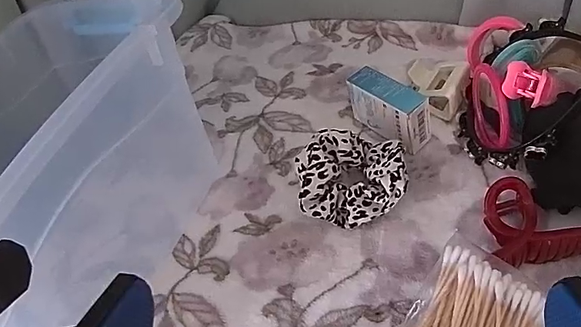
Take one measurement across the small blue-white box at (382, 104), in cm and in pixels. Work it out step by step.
Physical span ~ 7.8 cm
Edge pixels: (346, 84), (430, 131)
Span in the image = sqrt((430 - 346)**2 + (131 - 84)**2) = 96 px
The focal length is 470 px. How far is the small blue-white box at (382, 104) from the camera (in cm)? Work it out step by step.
Depth = focal length * physical span / span in the image = 470 * 7.8 / 96 = 38.2 cm
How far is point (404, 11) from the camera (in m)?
0.492
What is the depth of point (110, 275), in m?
0.286
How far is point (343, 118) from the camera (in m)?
0.419
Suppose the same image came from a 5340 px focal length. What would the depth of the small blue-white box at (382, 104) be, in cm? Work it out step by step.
Depth = focal length * physical span / span in the image = 5340 * 7.8 / 96 = 433.9 cm
